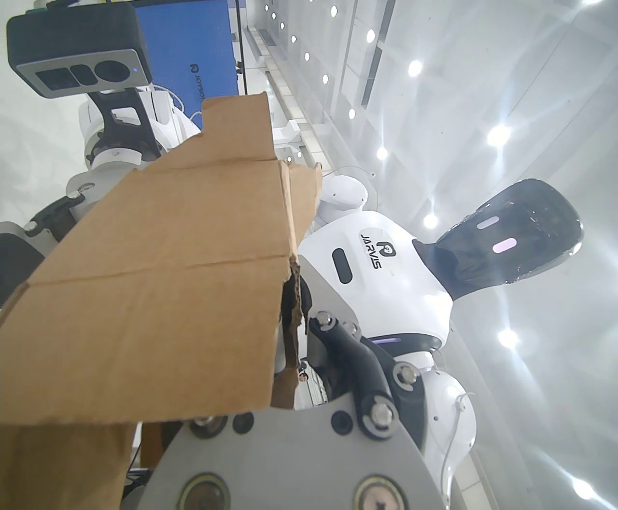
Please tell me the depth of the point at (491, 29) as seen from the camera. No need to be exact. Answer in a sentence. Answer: The z-distance from the camera to the point at (491, 29) is 269 cm.
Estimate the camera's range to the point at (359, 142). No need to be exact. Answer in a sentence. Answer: Relative to the camera, the point at (359, 142) sits at a depth of 526 cm.
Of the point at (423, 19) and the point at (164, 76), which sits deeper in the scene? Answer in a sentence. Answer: In terms of distance to the camera, between the point at (423, 19) and the point at (164, 76) the larger belongs to the point at (423, 19).
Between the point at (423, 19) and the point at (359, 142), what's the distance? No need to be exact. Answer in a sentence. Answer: The straight-line distance between the point at (423, 19) and the point at (359, 142) is 229 cm.
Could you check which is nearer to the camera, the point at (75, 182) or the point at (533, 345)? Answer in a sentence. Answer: Of the point at (533, 345) and the point at (75, 182), the one nearer the lens is the point at (75, 182).
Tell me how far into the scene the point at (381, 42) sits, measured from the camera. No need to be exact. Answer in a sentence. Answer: The point at (381, 42) sits 407 cm from the camera.
